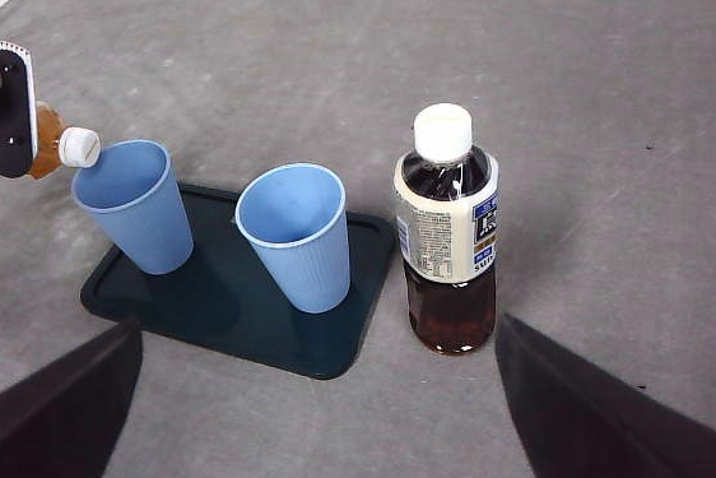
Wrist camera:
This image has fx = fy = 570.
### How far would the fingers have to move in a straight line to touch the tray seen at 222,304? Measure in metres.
Right now, the tray seen at 222,304 is 0.384 m from the gripper tips.

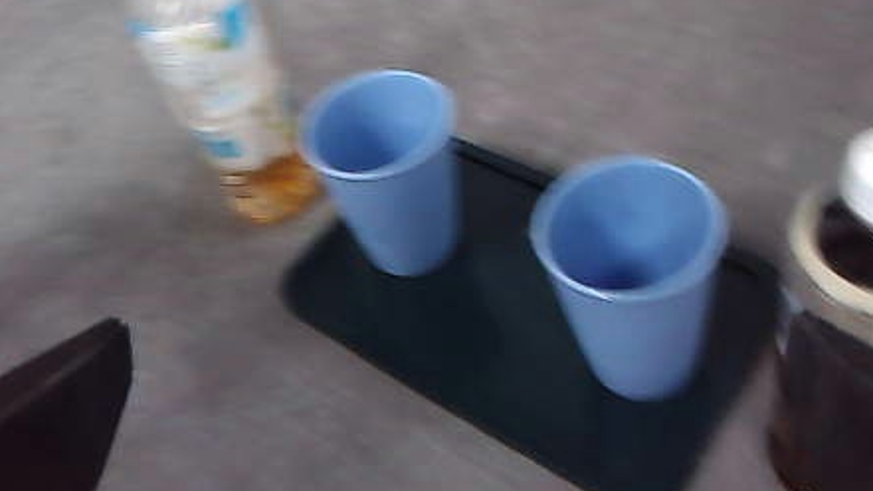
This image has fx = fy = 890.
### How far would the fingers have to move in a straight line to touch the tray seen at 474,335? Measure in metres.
Right now, the tray seen at 474,335 is 0.382 m from the gripper tips.

